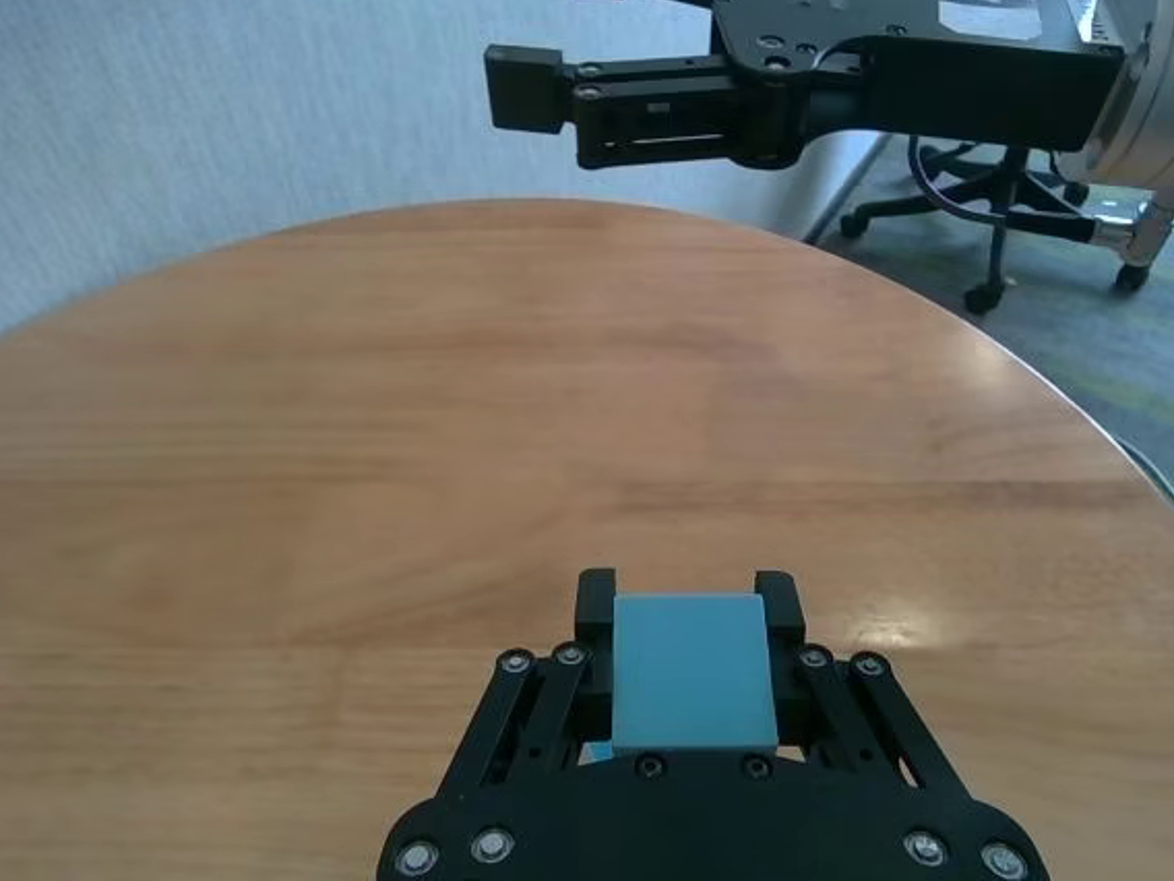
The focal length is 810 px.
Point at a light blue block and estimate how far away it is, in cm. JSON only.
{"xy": [693, 689], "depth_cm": 14.0}
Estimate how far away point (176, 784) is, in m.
0.25
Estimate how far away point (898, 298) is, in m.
0.42
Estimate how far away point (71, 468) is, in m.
0.35
